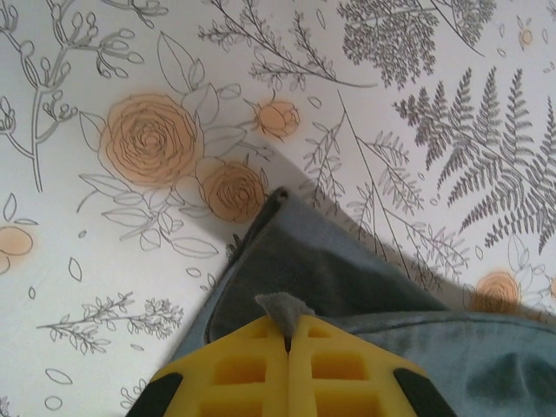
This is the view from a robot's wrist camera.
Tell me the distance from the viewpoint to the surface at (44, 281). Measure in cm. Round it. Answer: The camera is 13 centimetres from the surface at (44, 281).
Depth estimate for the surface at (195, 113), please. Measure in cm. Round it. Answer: Around 15 centimetres.
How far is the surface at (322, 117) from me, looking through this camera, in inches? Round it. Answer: I'd estimate 6 inches.
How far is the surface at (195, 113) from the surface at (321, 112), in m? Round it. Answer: 0.06 metres or so.
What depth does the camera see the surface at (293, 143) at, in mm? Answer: About 160 millimetres from the camera.
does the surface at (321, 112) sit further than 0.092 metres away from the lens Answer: Yes
